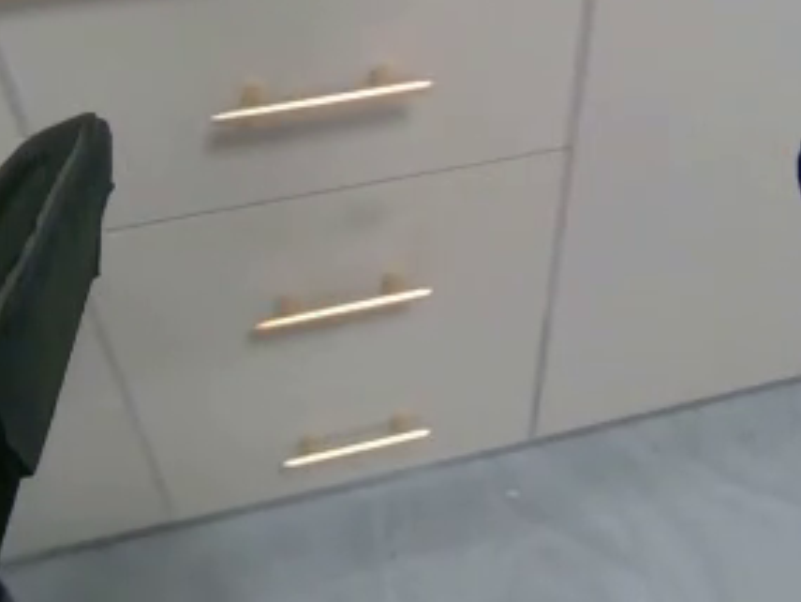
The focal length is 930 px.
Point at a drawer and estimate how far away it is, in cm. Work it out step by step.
Position in the image: (240, 392)
Opposite edges: (125, 379), (542, 302)
Size in pixels = √((542 - 125)² + (379 - 302)²) = 424 px
Physical size ≈ 39.1 cm
Depth = focal length · physical size / size in pixels = 930 · 39.1 / 424 = 85.8 cm
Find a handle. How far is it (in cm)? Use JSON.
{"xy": [394, 296], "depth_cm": 80.8}
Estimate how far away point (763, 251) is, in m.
0.935
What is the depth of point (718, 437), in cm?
115.8
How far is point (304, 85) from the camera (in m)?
0.652
